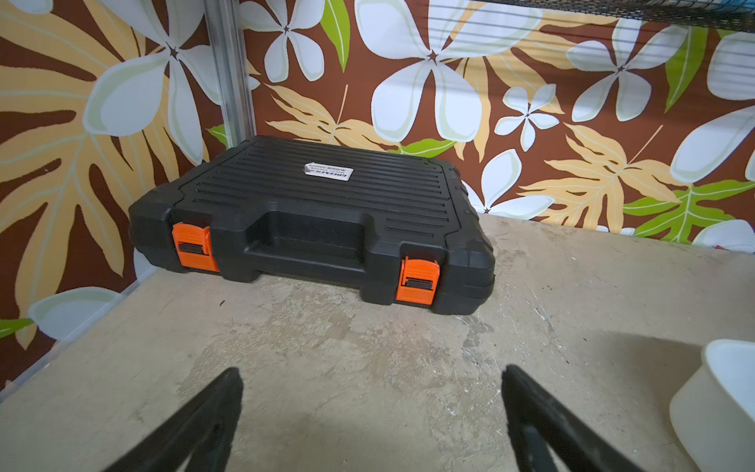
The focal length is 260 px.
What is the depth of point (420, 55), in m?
0.41
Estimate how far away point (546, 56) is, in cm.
38.9
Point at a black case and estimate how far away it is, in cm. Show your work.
Position in the image: (295, 223)
Edges: (150, 190), (490, 244)
Apparent size = √((490 - 150)² + (244 - 190)²) = 344 px
True size ≈ 34.7 cm
Depth = focal length × true size / apparent size = 260 × 34.7 / 344 = 26.2 cm
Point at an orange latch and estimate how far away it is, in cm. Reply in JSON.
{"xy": [190, 236], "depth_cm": 25.1}
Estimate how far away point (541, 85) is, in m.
0.41
